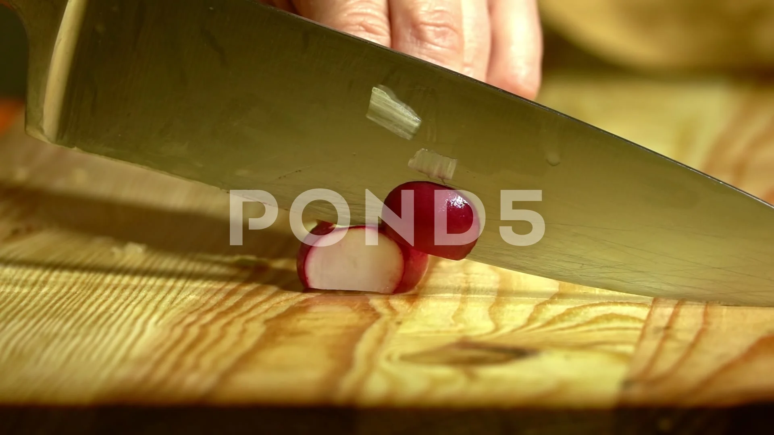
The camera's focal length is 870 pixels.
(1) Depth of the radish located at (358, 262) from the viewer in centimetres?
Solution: 17.5 cm
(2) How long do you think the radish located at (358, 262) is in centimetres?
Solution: 2.6 cm
